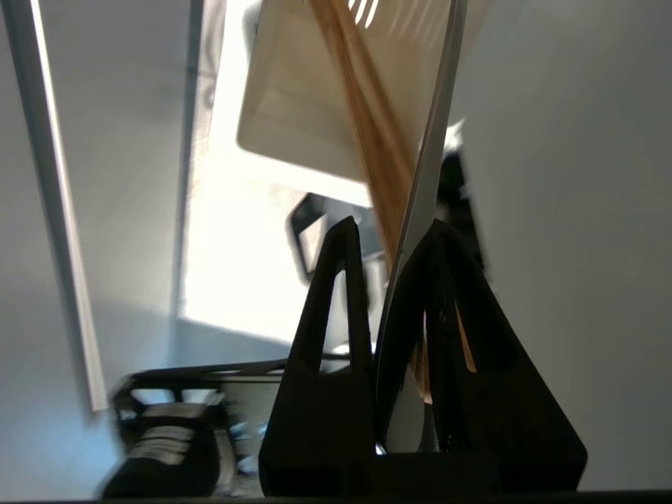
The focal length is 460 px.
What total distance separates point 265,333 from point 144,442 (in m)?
0.90

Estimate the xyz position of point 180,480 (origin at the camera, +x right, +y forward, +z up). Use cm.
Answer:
(-12.7, 37.0, -18.7)

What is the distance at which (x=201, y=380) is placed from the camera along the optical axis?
432mm

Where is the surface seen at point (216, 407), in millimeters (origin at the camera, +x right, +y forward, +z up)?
(-113, 429, -147)

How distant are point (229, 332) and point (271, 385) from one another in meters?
0.93

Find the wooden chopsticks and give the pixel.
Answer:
[370, 133]

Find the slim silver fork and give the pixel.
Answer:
[425,176]

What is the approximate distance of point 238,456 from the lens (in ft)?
1.45

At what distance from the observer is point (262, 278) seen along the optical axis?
113.8cm

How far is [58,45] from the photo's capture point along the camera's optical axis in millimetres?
358

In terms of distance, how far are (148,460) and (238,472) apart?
9.9 centimetres

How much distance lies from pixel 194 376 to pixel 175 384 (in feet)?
0.07

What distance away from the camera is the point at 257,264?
1.11 m

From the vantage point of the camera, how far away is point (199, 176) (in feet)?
3.12

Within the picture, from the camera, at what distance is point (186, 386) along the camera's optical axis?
17.15 inches

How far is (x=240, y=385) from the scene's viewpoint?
1.390 ft
